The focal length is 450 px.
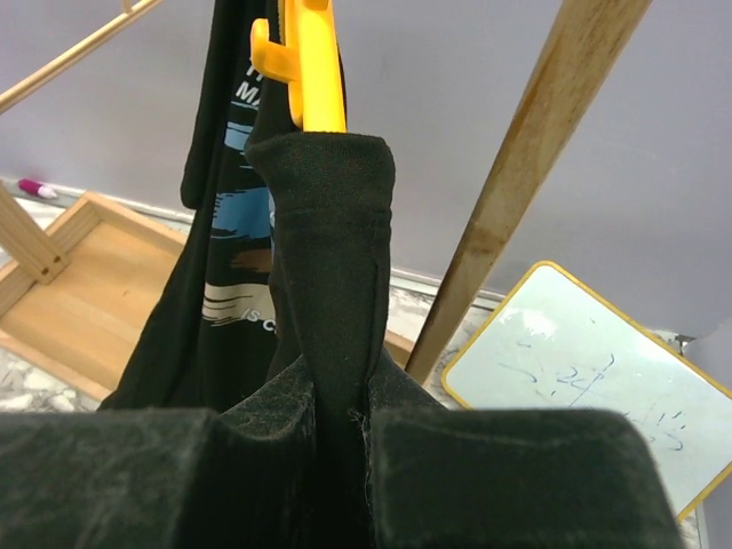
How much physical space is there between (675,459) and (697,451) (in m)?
0.024

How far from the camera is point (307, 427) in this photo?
0.069 m

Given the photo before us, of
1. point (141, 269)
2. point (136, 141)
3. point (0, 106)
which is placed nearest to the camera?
point (0, 106)

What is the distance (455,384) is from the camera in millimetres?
579

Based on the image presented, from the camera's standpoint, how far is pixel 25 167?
722 mm

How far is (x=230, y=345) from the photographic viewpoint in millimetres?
415

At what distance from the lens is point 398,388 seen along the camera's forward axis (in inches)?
3.57

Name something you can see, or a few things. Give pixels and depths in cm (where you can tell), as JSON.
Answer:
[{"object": "yellow hanger", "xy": [308, 64]}, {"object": "t-shirt", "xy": [332, 230], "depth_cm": 10.3}, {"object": "small yellow-framed whiteboard", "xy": [582, 366], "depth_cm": 53.5}]

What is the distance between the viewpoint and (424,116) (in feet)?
1.562

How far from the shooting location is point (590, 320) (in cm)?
53.6

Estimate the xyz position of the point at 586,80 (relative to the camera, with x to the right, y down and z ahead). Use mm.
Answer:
(54, -48, 110)

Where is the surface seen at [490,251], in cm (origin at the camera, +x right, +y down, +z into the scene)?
(4.7, -1.0, 17.3)

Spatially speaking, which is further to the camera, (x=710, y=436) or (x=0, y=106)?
(x=710, y=436)

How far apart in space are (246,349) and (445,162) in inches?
11.89

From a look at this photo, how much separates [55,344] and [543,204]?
2.136 ft

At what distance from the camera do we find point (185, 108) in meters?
0.541

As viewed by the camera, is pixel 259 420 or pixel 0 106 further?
pixel 0 106

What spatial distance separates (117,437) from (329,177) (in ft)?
0.254
